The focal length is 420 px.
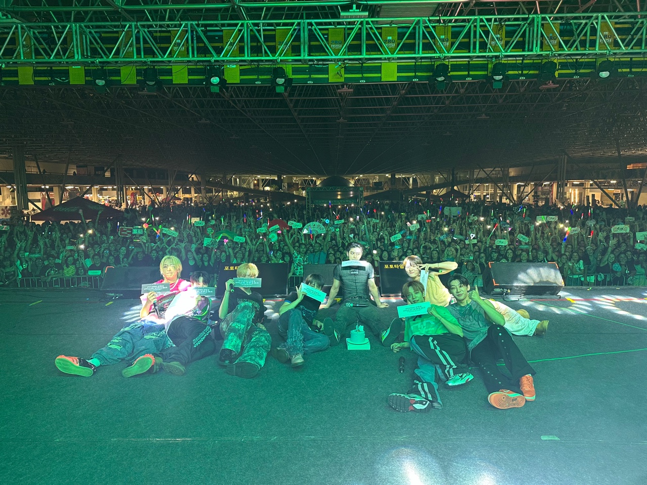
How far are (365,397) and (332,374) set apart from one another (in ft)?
2.61

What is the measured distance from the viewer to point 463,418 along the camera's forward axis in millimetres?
4633

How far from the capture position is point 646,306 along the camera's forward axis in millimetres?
9062

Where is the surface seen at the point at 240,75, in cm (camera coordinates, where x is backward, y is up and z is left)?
(-1199, 475, 237)

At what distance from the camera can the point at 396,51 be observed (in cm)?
1059

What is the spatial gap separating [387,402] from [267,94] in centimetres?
1660

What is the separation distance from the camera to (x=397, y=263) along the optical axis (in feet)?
33.8

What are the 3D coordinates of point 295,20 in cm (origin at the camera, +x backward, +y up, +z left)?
(-1013, 535, 66)

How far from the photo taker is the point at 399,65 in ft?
39.2

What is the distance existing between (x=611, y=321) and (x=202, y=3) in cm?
1142

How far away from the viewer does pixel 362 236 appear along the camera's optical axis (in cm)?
1330

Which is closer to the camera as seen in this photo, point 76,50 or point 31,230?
point 76,50

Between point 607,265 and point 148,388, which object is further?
point 607,265

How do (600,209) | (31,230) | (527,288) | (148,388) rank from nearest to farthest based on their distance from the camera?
(148,388)
(527,288)
(31,230)
(600,209)

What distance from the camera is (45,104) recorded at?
64.3ft

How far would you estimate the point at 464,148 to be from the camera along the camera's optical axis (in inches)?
1344

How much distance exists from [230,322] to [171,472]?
110 inches

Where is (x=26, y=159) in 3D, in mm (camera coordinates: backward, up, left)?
(-40562, 8028, 28586)

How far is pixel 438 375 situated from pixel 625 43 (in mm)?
10350

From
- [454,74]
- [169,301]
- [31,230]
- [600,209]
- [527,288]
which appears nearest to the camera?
[169,301]

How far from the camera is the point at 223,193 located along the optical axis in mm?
61406

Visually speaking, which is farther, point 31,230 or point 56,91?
point 56,91

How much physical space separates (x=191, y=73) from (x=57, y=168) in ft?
140
